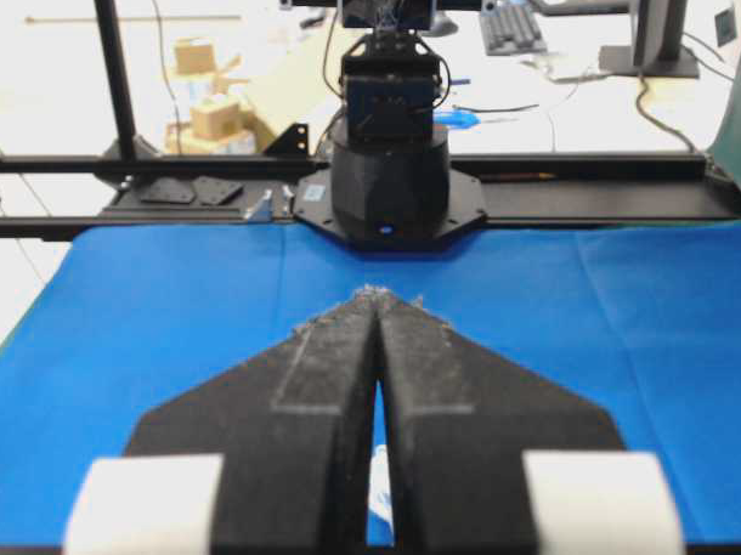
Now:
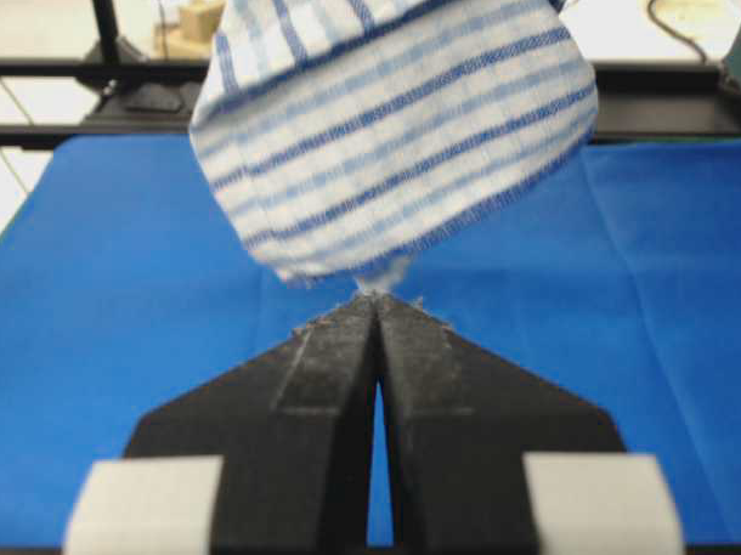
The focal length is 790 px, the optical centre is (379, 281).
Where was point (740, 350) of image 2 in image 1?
[735, 422]
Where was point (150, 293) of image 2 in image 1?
[162, 373]
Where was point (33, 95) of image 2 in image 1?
[53, 190]
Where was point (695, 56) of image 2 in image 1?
[683, 146]
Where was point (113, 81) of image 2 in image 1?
[129, 177]
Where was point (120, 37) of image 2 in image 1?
[137, 135]
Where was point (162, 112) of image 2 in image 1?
[175, 204]
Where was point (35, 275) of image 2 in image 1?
[52, 357]
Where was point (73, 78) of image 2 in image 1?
[92, 174]
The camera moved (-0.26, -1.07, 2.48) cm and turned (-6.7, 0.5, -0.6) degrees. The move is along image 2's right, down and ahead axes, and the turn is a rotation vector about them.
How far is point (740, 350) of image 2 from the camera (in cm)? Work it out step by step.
Same point in image 1: (735, 422)
Lens distortion: small
Corrected for the turn = (735, 422) rotated by (6.7, -0.5, 0.6) degrees = (721, 331)
Shift in x = 721 - 740 = -19 px
Pixels from centre = 721 - 379 = 342 px
Depth = (focal length * move right - pixels from centre * move ahead) / shift = (790 * (-0.26) - 342 * 2.48) / (-19) = (-205.4 - 848.16) / (-19) = -1053.56 / (-19) = 55.5 cm
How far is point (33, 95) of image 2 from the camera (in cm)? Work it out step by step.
Same point in image 1: (53, 190)
Lens distortion: small
Corrected for the turn = (53, 190) rotated by (6.7, -0.5, 0.6) degrees = (39, 91)
Shift in x = 39 - 33 = 6 px, too small to triangulate
Depth: about 92.4 cm
